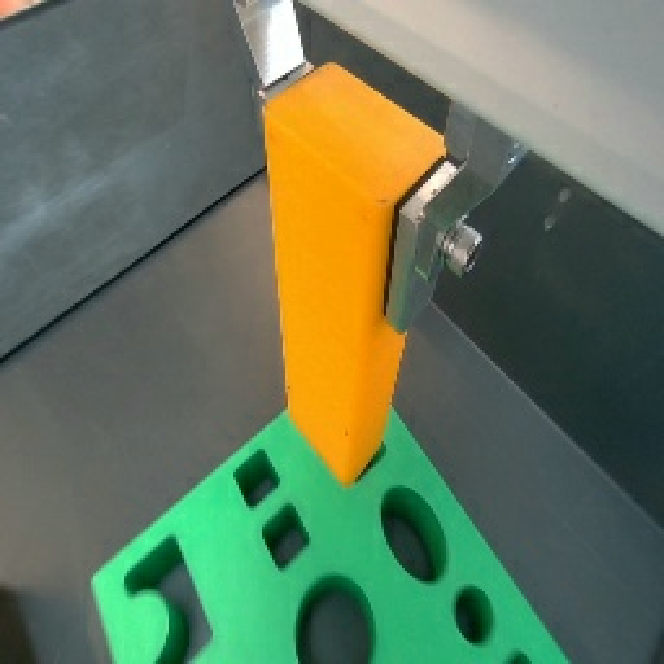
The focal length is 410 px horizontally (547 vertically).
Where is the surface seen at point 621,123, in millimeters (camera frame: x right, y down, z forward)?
(45, -24, 61)

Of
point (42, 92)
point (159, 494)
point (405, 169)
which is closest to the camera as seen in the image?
point (405, 169)

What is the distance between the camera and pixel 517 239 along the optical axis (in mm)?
340

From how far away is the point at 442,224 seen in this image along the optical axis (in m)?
0.104

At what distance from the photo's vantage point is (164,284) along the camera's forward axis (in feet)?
1.444

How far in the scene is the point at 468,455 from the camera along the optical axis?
0.357 m

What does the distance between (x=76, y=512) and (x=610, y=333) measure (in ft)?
1.455

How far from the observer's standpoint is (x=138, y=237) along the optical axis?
450 millimetres

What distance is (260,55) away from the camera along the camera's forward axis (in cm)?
12.1

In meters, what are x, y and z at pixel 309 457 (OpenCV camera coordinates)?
(-0.011, 0.072, 0.306)

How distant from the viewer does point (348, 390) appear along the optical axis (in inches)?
6.35

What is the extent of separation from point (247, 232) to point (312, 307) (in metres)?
0.342

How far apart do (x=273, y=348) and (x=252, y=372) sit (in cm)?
2.7

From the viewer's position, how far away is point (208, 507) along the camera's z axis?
0.953ft

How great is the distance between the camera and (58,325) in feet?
1.368

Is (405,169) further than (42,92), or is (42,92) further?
(42,92)

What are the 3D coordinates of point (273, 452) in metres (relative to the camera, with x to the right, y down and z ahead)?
(-0.039, 0.069, 0.308)

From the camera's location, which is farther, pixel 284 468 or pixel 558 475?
pixel 558 475

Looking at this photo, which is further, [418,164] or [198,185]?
[198,185]

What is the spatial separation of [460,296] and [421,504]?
0.171m

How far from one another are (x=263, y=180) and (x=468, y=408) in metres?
0.319

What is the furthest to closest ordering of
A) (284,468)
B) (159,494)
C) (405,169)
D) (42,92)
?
(42,92), (159,494), (284,468), (405,169)

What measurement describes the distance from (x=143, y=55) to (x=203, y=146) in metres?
0.093
